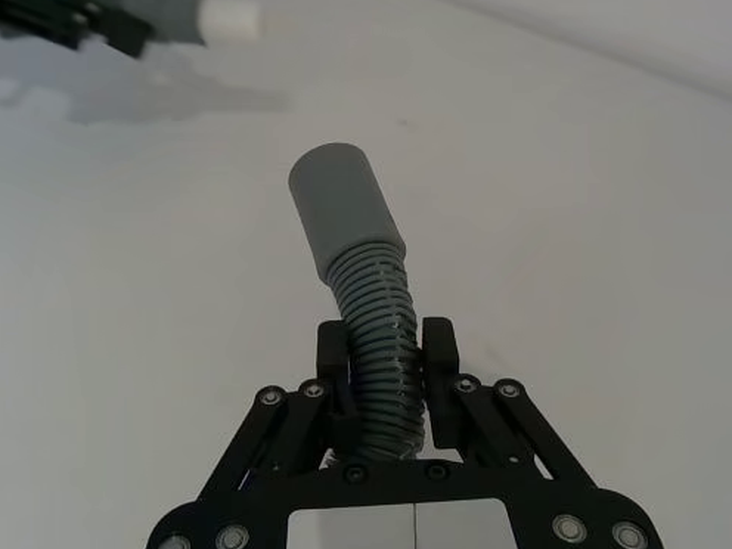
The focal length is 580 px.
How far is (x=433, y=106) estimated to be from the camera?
0.32m

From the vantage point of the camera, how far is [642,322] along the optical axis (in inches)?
9.26

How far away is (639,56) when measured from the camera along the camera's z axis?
1.176ft

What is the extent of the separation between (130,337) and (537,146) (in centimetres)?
21.7

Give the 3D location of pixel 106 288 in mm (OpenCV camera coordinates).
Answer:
(-115, 6, 256)

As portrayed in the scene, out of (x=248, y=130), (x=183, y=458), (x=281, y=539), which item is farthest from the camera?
(x=248, y=130)

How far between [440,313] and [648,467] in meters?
0.09

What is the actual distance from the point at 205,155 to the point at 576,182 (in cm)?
19.0

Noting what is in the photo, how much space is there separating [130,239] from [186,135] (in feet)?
0.25

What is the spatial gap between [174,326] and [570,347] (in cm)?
16.2

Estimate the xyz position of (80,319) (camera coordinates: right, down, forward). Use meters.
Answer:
(-0.123, 0.019, 0.247)

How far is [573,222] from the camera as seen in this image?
0.882 feet

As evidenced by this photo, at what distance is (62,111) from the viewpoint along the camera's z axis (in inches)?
13.17

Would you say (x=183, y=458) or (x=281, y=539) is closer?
(x=281, y=539)

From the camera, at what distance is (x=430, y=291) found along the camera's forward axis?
0.25 m

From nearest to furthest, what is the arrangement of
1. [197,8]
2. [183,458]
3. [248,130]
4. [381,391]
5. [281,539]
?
[281,539] → [381,391] → [183,458] → [197,8] → [248,130]

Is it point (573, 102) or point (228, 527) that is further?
point (573, 102)

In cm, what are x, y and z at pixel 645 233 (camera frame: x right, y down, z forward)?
(12.7, -1.8, 26.3)

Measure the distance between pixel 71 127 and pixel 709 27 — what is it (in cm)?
38.4

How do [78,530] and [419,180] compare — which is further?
[419,180]

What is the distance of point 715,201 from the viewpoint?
27.3cm

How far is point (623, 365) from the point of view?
224 millimetres

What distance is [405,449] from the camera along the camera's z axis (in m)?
0.16
